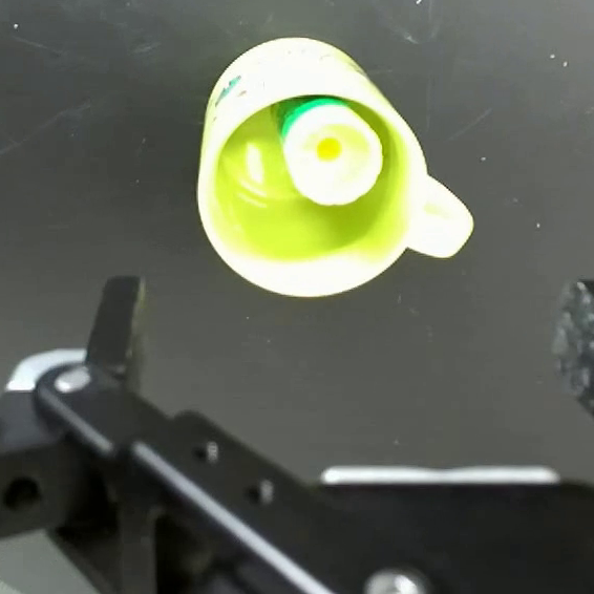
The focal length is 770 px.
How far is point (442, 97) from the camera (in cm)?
37.2
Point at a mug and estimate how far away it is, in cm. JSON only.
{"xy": [308, 274], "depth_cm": 30.1}
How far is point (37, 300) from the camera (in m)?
0.421
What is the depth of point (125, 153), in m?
0.385
